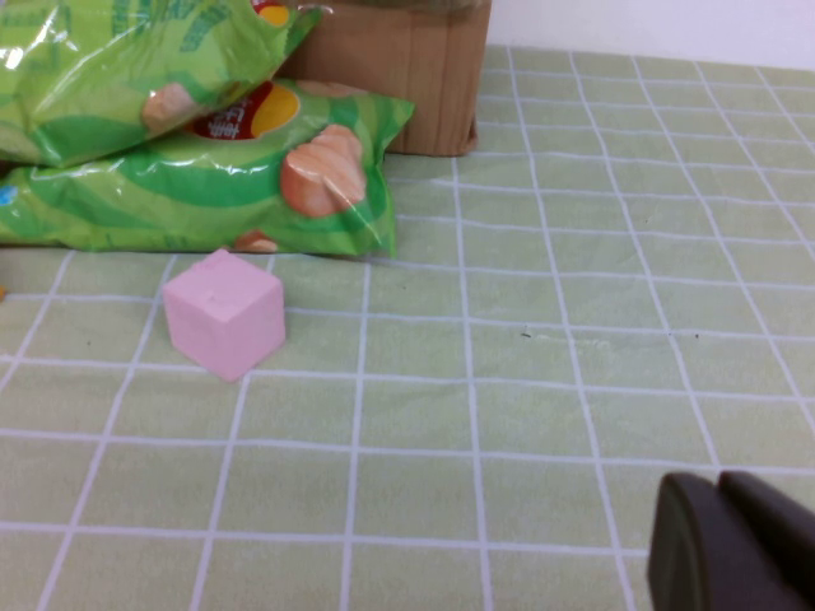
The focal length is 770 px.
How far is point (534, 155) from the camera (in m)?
0.485
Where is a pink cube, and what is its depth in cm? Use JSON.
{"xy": [224, 302], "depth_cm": 30.9}
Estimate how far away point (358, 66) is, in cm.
43.2
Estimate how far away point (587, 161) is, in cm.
48.4
